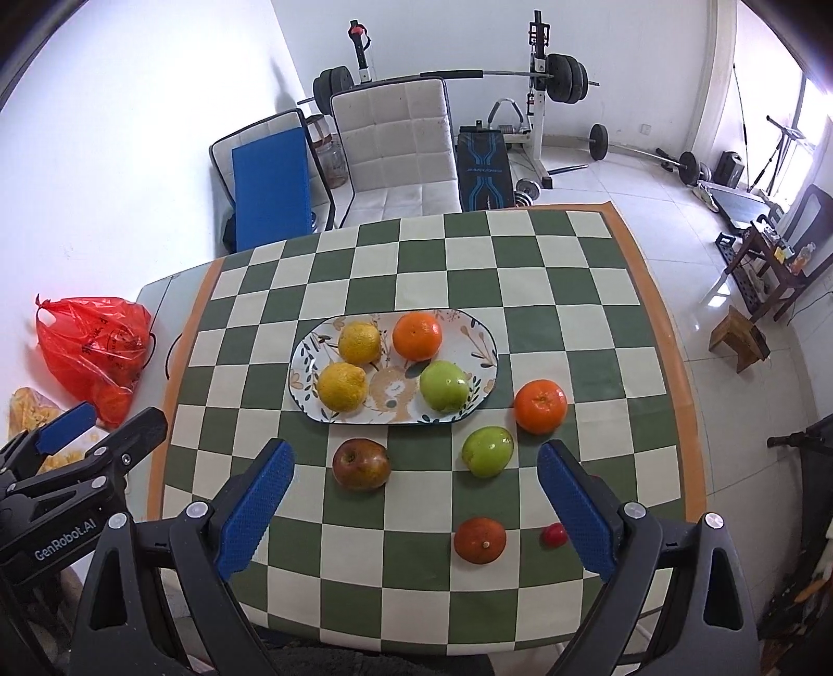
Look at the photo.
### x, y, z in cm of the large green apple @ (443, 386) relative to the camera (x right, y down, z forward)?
(3.2, 3.6, 34.4)

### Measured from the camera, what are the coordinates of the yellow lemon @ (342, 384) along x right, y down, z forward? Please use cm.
(-7.9, 3.5, 35.2)

